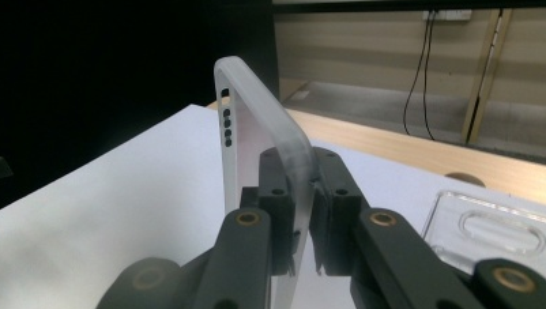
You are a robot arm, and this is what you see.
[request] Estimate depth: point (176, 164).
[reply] roughly 49.2 cm
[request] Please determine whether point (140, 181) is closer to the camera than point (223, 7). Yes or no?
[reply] yes
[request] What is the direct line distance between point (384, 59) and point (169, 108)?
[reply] roughly 102.0 cm
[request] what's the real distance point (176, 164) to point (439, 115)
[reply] roughly 140.8 cm
